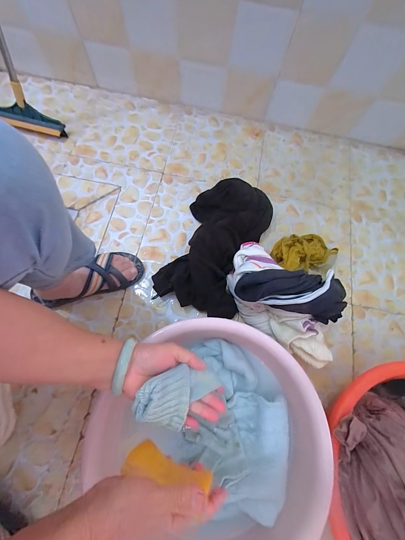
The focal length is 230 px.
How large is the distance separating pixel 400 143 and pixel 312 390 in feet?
2.86

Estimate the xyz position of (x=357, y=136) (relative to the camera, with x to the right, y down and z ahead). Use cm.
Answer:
(51.5, -44.6, 77.6)

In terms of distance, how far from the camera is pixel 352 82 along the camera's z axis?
0.67 m

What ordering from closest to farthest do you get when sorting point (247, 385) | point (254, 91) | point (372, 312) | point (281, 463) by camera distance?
point (281, 463)
point (247, 385)
point (372, 312)
point (254, 91)

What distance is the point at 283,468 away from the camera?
39.7cm

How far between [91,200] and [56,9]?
0.50 metres

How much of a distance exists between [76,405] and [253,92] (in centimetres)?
95.6

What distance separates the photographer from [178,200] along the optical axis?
0.70 meters

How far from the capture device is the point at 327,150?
2.542 ft

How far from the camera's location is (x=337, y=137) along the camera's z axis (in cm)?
78.2

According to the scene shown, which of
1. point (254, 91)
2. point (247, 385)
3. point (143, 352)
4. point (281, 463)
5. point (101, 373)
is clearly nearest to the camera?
point (101, 373)

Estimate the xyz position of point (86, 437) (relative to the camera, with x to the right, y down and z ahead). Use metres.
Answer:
(-0.250, 0.362, 0.504)

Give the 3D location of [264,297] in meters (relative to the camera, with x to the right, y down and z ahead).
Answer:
(0.126, 0.057, 0.473)

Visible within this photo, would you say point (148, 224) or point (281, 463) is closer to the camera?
point (281, 463)

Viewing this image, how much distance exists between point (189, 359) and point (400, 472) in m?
0.38

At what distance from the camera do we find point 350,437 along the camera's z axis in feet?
1.28

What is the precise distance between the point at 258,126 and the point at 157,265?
0.59 m

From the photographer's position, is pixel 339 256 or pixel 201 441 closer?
pixel 201 441

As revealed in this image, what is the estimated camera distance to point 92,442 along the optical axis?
0.50 m

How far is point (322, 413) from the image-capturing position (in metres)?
0.40

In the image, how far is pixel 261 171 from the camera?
29.33 inches

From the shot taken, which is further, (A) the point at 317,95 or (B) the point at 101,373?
(A) the point at 317,95

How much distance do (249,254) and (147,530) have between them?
18.29 inches
